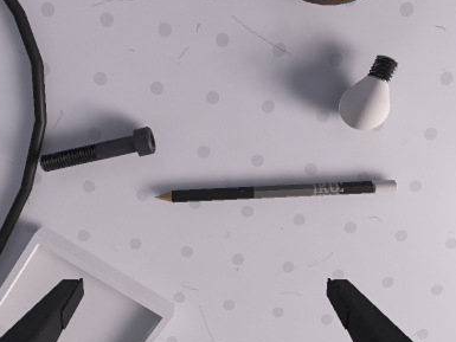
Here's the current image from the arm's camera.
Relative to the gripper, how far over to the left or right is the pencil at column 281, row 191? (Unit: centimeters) right by 4.3 centimeters
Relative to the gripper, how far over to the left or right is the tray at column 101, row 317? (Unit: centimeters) left by 6.6 centimeters
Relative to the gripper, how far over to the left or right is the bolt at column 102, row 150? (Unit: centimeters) left by 5.6 centimeters
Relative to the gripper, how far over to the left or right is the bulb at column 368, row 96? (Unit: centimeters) right by 8.2 centimeters
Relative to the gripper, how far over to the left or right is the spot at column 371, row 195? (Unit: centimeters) right by 9.9 centimeters
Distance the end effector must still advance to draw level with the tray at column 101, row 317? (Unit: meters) approx. 0.108 meters
